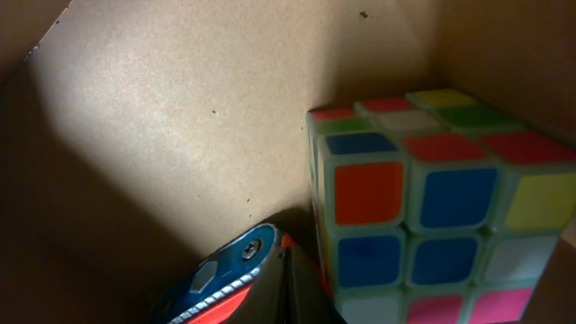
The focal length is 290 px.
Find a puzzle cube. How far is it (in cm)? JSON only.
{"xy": [453, 167], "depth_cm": 6.4}
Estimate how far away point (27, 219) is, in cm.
13.3
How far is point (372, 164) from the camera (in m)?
0.067
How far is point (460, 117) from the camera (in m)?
0.085
